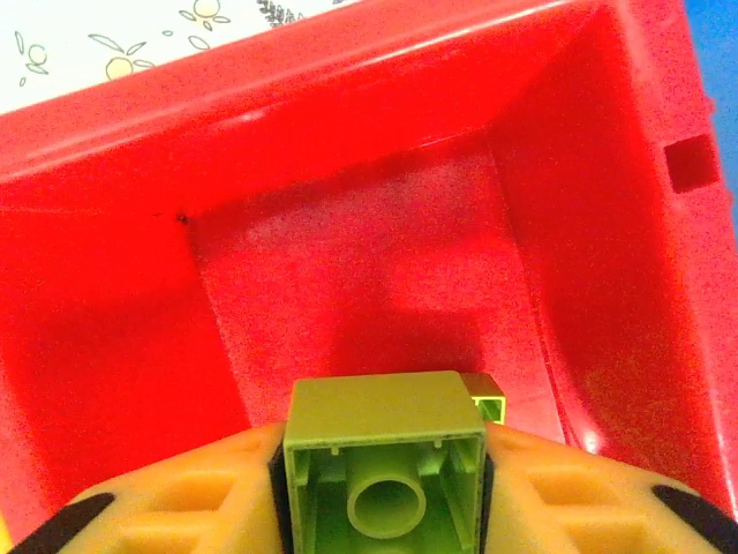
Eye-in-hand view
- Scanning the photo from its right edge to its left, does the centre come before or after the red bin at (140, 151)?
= before
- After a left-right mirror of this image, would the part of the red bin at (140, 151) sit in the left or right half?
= right
